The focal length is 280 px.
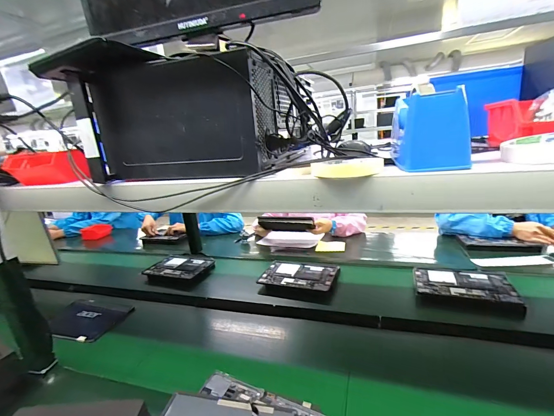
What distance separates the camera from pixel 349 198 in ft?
1.24

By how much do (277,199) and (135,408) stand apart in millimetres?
481

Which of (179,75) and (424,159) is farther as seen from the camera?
(179,75)

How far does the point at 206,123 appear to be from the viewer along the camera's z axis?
0.42 metres

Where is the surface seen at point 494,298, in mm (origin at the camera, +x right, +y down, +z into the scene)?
(595, 248, 779)

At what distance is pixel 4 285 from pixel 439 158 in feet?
2.86

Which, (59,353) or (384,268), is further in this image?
(384,268)

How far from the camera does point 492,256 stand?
1062mm

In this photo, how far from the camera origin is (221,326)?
0.82 meters

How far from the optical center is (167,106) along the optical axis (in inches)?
17.00

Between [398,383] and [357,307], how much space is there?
1.004 ft

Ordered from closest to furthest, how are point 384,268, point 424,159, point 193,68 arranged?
point 424,159, point 193,68, point 384,268

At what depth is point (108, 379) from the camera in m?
0.69

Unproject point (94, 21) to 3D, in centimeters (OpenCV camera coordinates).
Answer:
(-33.3, -33.9, 51.8)

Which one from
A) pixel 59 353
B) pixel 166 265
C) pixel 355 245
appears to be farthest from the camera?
pixel 355 245

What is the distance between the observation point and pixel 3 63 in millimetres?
1271

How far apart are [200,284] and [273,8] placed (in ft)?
2.94

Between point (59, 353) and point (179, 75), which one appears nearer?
point (179, 75)

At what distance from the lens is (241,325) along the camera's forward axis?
818mm

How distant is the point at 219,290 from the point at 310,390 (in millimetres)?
515

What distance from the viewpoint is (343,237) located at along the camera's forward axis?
54.39 inches

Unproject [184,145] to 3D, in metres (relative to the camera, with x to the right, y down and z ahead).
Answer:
(-0.142, -0.096, 0.437)

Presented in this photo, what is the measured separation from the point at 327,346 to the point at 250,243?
2.604ft
